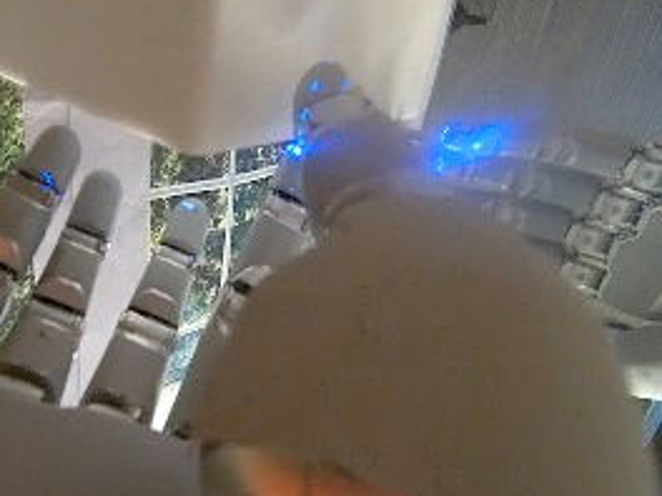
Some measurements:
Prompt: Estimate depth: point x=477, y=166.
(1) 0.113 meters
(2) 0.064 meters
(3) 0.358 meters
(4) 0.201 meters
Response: (3) 0.358 meters

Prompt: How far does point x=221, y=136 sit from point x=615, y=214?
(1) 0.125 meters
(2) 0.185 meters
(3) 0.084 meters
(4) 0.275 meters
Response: (4) 0.275 meters

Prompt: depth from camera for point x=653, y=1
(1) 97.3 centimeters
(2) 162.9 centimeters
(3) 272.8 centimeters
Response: (2) 162.9 centimeters

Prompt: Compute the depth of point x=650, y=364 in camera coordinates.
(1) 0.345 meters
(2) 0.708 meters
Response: (1) 0.345 meters

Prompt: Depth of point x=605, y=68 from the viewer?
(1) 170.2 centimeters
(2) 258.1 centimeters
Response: (1) 170.2 centimeters

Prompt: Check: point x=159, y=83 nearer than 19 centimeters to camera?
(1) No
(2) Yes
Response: (2) Yes

